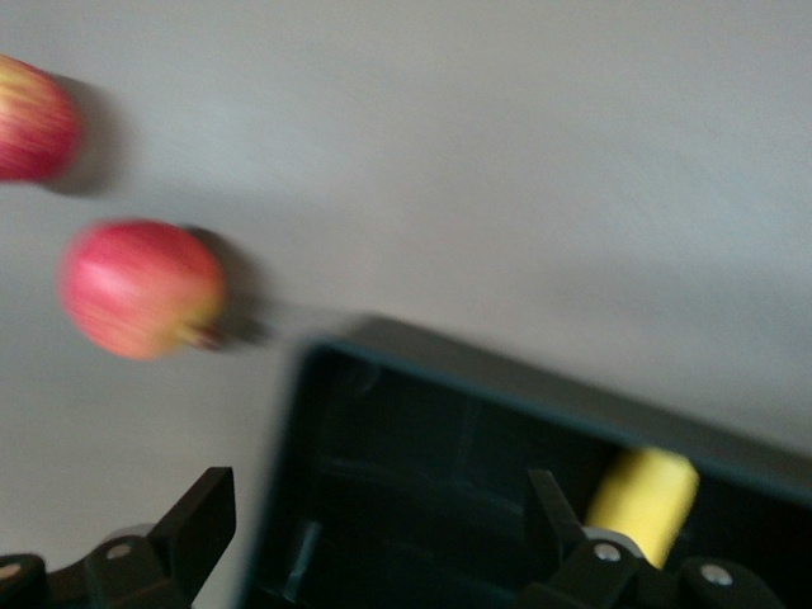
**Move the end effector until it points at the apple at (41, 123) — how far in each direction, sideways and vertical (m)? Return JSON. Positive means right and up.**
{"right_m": -0.191, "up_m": 0.154}

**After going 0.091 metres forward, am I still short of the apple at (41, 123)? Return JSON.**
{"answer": true}

